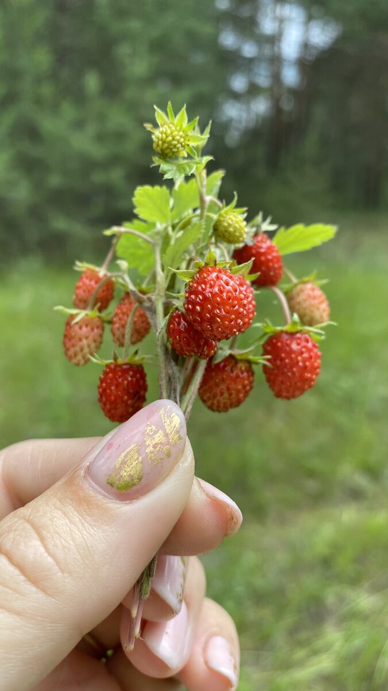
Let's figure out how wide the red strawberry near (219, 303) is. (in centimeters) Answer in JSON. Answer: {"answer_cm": 1.1}
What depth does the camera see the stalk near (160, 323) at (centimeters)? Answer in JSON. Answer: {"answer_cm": 11.7}
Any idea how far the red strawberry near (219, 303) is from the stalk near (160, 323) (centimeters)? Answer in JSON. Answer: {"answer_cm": 1.3}
